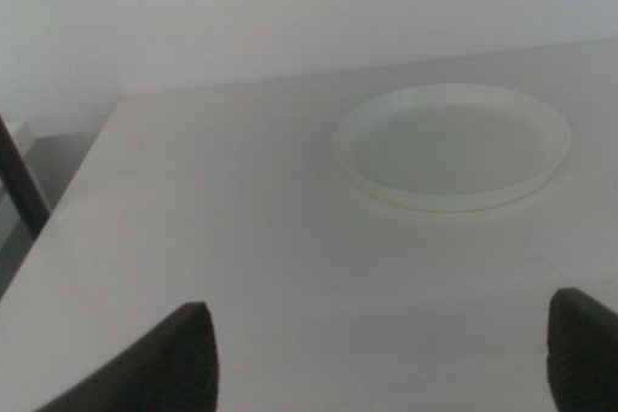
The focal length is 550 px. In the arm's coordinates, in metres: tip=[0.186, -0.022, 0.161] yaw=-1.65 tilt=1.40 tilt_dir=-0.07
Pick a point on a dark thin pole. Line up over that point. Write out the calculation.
Dark thin pole: pixel (11, 158)
Going straight down, the gripper lands: below the image
Offset right in the image ≈ -0.271 m
Offset up in the image ≈ 0.277 m
Image right, in the arm's axes = (cos(yaw), sin(yaw)) = (cos(-1.65), sin(-1.65)) = (-0.079, -0.997)
Image up, in the arm's axes = (-sin(yaw), cos(yaw)) = (0.997, -0.079)
Move = offset right * image right + offset up * image up = -0.271 * (-0.079, -0.997) + 0.277 * (0.997, -0.079) = (0.298, 0.248) m
Target = tip + move = (0.186, -0.022) + (0.298, 0.248) = (0.484, 0.226) m
Distance to move = sqrt(0.298^2 + 0.248^2) = 0.388 m
Lined up to begin with (within 0.02 m)? 0.388 >= 0.02, so no
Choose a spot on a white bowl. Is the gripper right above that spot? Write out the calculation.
White bowl: pixel (451, 145)
Going straight down, the gripper lands: below the image
Offset right in the image ≈ 0.059 m
Offset up in the image ≈ 0.321 m
Image right, in the arm's axes = (cos(yaw), sin(yaw)) = (cos(-1.65), sin(-1.65)) = (-0.079, -0.997)
Image up, in the arm's axes = (-sin(yaw), cos(yaw)) = (0.997, -0.079)
Move = offset right * image right + offset up * image up = 0.059 * (-0.079, -0.997) + 0.321 * (0.997, -0.079) = (0.315, -0.084) m
Target = tip + move = (0.186, -0.022) + (0.315, -0.084) = (0.501, -0.106) m
Distance to move = sqrt(0.315^2 + (-0.084)^2) = 0.326 m
Lined up (within 0.02 m)? 0.326 >= 0.02, so no
